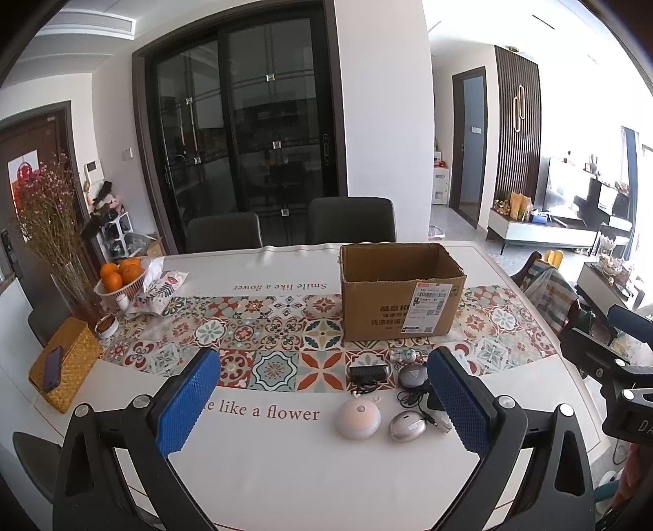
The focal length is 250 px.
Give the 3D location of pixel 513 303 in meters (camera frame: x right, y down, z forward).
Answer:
(0.533, 0.073, 0.556)

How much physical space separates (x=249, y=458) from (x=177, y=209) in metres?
2.116

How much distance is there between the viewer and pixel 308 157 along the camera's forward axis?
1.602 meters

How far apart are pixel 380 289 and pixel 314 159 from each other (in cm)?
144.9

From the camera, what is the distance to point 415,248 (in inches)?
21.03

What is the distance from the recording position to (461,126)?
2812 millimetres

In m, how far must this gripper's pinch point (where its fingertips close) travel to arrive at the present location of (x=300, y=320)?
0.467

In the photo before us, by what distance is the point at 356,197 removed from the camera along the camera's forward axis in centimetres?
104.8

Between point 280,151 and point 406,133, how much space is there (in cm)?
86.7

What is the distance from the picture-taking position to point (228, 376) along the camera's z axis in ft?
1.491

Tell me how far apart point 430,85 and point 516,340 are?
1596mm

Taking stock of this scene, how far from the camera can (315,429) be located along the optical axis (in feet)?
1.170

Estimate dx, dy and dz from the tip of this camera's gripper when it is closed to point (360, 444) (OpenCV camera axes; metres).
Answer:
(0.057, 0.226, 0.198)

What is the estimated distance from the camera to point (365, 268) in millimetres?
565

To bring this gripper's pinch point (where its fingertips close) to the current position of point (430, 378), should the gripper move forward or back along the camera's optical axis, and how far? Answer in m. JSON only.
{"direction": "back", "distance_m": 0.026}

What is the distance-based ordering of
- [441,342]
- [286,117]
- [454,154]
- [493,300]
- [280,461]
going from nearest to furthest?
[280,461]
[441,342]
[493,300]
[286,117]
[454,154]

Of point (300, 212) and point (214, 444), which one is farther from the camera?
point (300, 212)

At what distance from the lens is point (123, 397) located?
1.252 feet

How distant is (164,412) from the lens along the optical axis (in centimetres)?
6.1

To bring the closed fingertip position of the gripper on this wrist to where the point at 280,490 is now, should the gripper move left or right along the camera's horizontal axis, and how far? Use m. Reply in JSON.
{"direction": "left", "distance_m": 0.063}

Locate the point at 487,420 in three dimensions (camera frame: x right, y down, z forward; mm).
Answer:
(52, 45, 57)

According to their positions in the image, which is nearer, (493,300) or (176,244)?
(493,300)

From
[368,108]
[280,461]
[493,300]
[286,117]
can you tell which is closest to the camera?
[280,461]

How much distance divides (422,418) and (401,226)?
1.588m

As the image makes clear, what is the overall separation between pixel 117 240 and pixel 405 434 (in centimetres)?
236.1

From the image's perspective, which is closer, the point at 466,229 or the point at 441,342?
the point at 441,342

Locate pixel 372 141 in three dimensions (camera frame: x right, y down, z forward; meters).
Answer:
(0.309, -0.873, 1.423)
